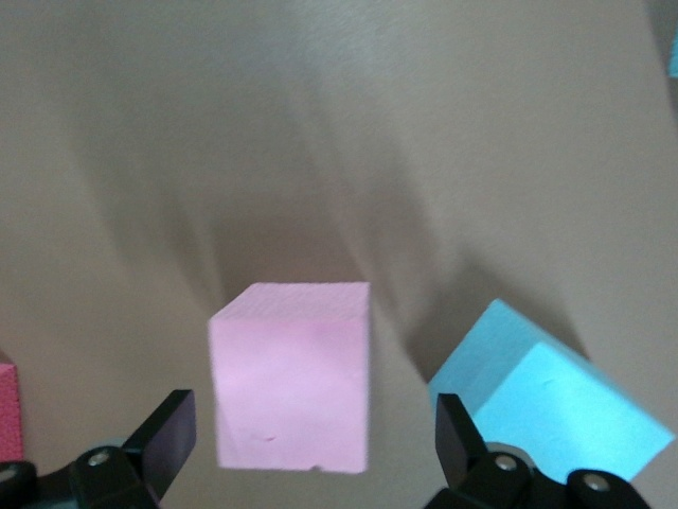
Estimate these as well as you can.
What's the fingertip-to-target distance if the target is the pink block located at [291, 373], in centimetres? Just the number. 2.2
